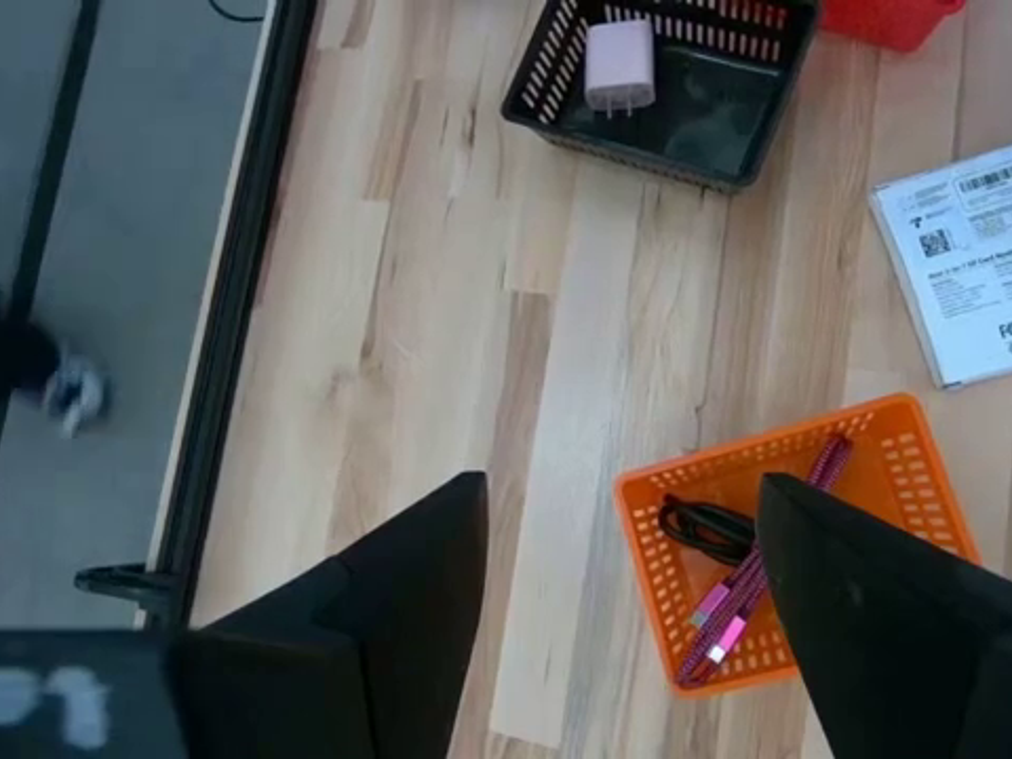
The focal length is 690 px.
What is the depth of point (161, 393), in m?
1.597
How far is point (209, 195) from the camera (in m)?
1.643
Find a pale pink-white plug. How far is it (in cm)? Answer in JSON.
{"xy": [620, 60], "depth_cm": 41.7}
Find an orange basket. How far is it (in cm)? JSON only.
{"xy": [812, 456], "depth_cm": 37.7}
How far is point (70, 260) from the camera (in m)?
1.729
